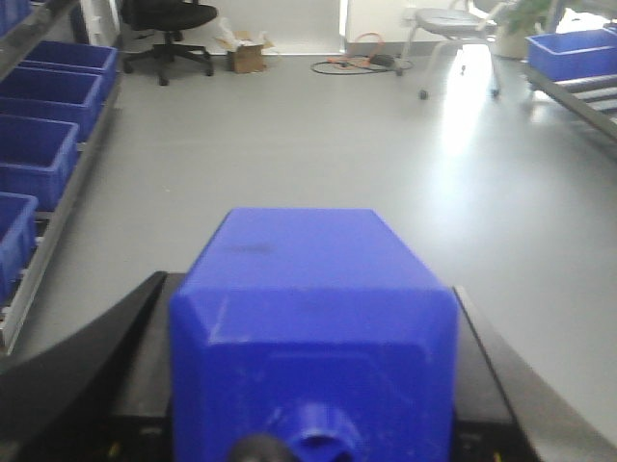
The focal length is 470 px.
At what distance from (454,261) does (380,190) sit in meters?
0.509

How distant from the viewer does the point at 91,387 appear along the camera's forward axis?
73 mm

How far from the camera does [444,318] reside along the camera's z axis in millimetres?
73

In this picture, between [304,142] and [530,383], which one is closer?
[530,383]

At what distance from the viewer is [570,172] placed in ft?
7.219

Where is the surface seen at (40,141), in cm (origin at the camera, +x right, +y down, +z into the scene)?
(-88.9, -23.9, 167.1)

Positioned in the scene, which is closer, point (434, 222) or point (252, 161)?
point (434, 222)

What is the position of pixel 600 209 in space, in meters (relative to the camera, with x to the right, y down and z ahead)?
(1.249, -0.005, 1.959)

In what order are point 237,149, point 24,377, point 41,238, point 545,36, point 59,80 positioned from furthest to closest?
point 545,36
point 237,149
point 59,80
point 41,238
point 24,377

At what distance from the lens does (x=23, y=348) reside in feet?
4.417

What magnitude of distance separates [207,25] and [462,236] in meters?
2.402

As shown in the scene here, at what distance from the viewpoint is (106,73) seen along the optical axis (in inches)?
88.11

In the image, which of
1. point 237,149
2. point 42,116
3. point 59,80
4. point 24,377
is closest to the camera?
point 24,377

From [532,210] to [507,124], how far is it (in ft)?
2.747

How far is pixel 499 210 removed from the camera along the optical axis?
195.4 cm

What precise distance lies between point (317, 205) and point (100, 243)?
0.846 metres

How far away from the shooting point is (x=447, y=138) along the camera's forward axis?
249.4 centimetres

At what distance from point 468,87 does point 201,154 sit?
1829mm

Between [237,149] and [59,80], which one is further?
[237,149]

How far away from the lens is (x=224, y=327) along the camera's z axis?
0.069m

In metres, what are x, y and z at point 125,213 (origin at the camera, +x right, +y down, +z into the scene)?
(-0.671, 0.011, 1.890)

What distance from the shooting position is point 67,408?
6.6cm

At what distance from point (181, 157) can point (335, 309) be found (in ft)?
7.502
